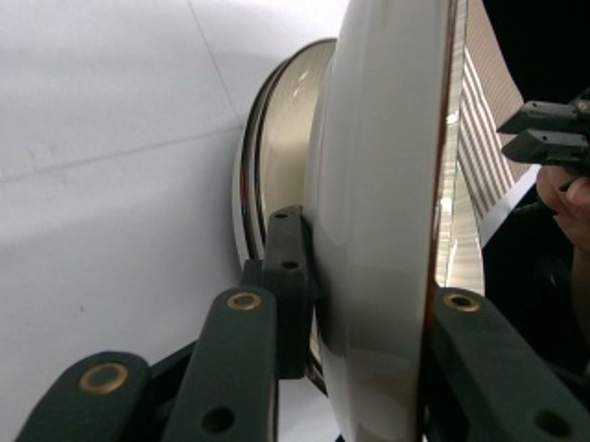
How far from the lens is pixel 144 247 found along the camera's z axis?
0.467ft

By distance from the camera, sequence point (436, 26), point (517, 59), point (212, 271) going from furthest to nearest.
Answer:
point (517, 59) → point (212, 271) → point (436, 26)

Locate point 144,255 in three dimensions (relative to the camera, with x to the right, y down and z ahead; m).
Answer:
(-0.054, 0.012, 0.142)

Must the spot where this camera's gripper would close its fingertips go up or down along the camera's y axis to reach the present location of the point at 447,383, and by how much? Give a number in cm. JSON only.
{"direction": "down", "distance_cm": 1.9}

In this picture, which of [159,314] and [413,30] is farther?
[159,314]

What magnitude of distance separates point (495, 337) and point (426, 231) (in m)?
0.02

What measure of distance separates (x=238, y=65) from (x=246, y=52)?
0.01 metres

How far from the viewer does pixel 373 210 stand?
66 millimetres

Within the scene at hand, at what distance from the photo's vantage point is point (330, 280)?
0.253 feet

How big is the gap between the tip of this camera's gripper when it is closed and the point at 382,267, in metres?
0.05

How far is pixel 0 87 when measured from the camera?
12.1 cm

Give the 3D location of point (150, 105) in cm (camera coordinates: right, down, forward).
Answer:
(-5.7, -4.6, 15.7)

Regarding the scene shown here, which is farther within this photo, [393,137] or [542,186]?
[542,186]

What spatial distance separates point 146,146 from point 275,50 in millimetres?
105

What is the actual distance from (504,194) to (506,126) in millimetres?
218

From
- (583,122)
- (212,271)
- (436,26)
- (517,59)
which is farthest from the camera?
(517,59)

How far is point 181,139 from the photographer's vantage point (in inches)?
6.46

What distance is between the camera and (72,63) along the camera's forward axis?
0.14 metres

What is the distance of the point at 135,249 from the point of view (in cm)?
14.0

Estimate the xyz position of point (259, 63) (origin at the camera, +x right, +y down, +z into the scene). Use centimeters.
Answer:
(-1.9, -8.2, 20.8)

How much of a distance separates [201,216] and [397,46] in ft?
0.38

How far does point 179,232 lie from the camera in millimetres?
154

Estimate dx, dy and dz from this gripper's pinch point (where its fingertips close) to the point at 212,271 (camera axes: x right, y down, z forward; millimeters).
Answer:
(-41, 13, 47)

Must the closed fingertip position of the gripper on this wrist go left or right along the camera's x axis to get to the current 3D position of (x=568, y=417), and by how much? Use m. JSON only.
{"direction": "right", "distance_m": 0.025}

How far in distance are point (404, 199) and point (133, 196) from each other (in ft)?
0.36

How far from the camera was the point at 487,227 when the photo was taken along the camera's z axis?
385 mm
